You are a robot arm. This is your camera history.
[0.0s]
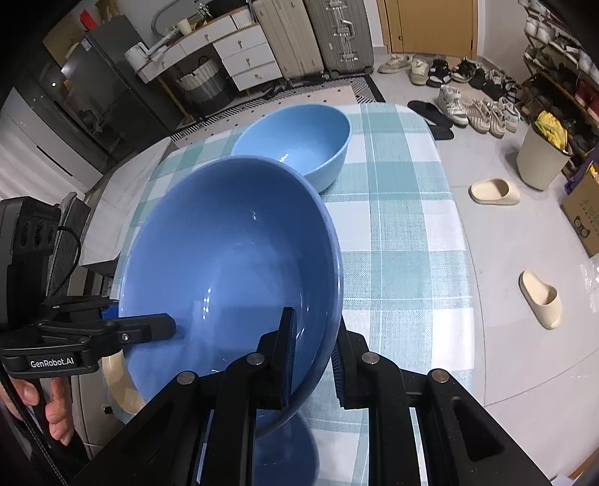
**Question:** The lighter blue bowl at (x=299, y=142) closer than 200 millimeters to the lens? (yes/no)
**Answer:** No.

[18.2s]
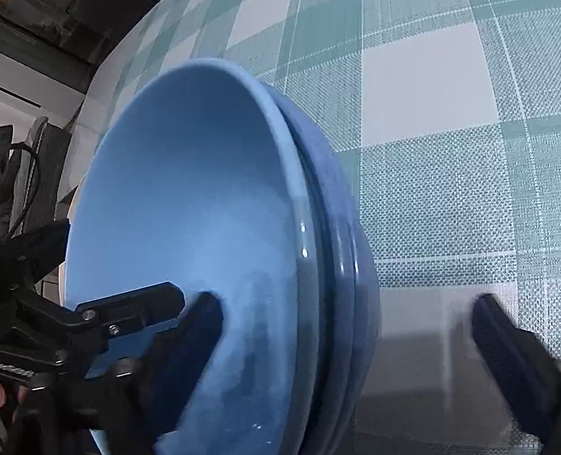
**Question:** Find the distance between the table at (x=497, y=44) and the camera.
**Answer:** ~139 millimeters.

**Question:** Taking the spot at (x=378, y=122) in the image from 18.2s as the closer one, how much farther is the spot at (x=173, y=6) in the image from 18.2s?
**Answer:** ~312 millimeters.

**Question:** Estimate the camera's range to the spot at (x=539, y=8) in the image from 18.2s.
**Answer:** ~123 millimeters.

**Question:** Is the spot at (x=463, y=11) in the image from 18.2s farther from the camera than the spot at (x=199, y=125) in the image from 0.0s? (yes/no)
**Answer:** No.

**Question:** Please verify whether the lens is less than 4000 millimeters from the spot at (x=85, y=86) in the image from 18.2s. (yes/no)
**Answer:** Yes.

